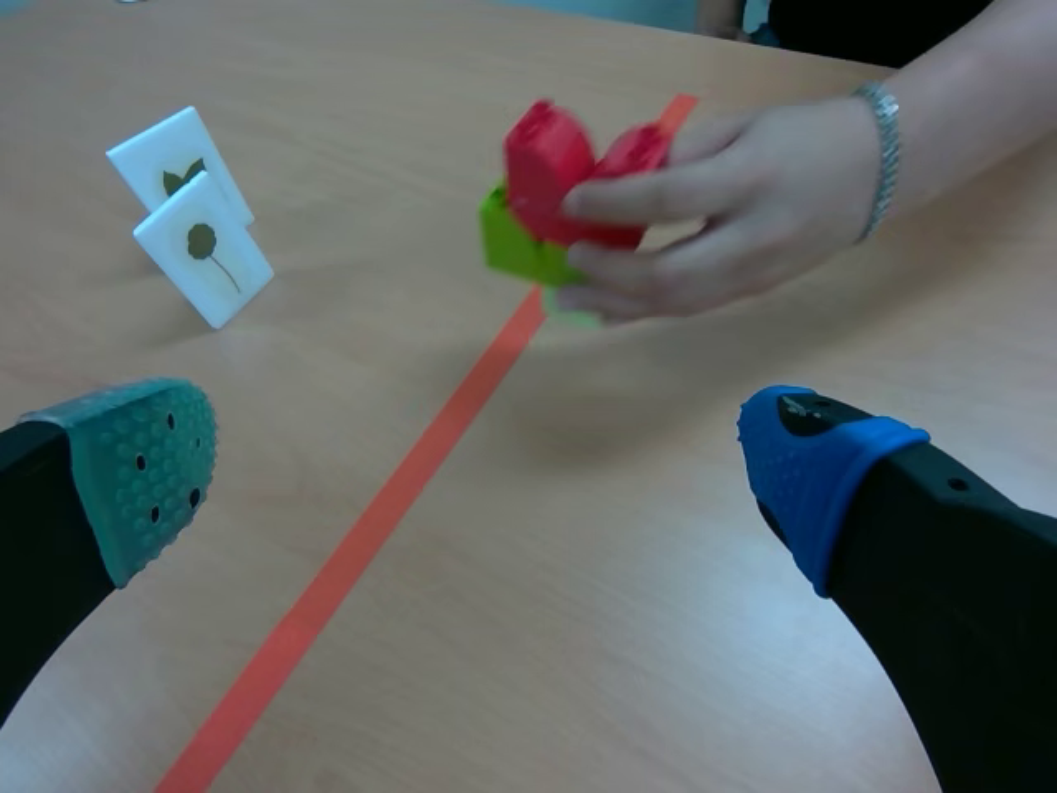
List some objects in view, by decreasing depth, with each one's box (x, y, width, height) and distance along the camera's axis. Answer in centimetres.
1. white tile: [107, 107, 147, 118]; 41.8 cm
2. white tile: [134, 170, 139, 159]; 38.9 cm
3. beaded bracelet: [854, 83, 48, 158]; 26.5 cm

